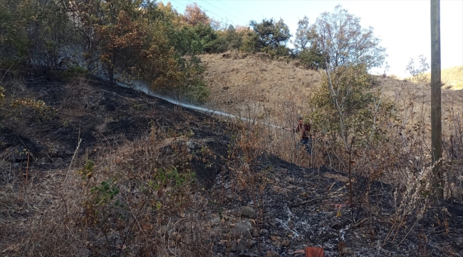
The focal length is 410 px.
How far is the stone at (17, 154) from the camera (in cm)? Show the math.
Opposite edges: (6, 157), (27, 157)
Real span ≈ 30.5 cm
Apparent span = 27 - 6 = 21 px
Depth = focal length · real span / apparent span = 410 · 30.5 / 21 = 595.5 cm
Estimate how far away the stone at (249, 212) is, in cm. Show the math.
Opposite edges: (240, 212), (256, 212)
Real span ≈ 16.5 cm
Apparent span = 256 - 240 = 16 px
Depth = focal length · real span / apparent span = 410 · 16.5 / 16 = 422.8 cm
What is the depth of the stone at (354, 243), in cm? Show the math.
Opposite edges: (346, 243), (361, 244)
Real span ≈ 13.4 cm
Apparent span = √((361 - 346)² + (244 - 243)²) = 15 px
Depth = focal length · real span / apparent span = 410 · 13.4 / 15 = 366.3 cm
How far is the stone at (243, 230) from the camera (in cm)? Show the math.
Opposite edges: (233, 228), (251, 228)
Real span ≈ 16.8 cm
Apparent span = 251 - 233 = 18 px
Depth = focal length · real span / apparent span = 410 · 16.8 / 18 = 382.7 cm
